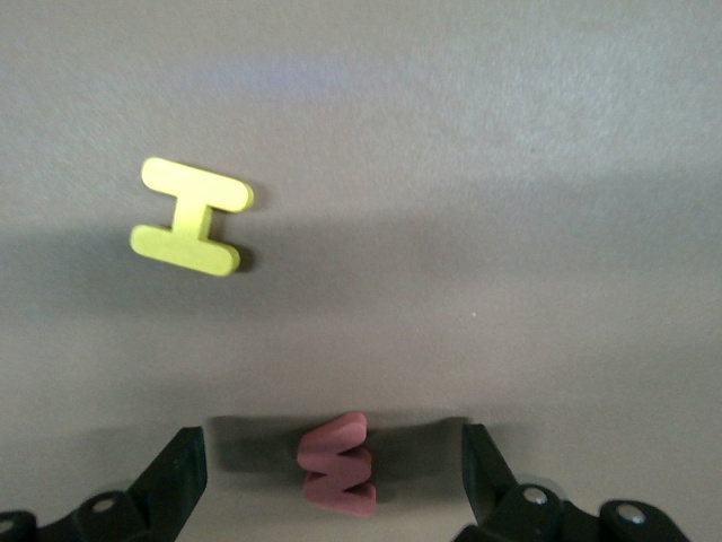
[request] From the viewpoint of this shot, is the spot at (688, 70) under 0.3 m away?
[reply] yes
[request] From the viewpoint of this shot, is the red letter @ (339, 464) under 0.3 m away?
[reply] yes
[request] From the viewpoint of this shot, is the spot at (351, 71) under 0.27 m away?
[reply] yes
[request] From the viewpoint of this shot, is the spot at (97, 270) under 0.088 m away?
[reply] no
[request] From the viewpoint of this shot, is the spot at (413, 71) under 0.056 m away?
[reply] no
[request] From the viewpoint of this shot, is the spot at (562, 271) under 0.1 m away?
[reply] no
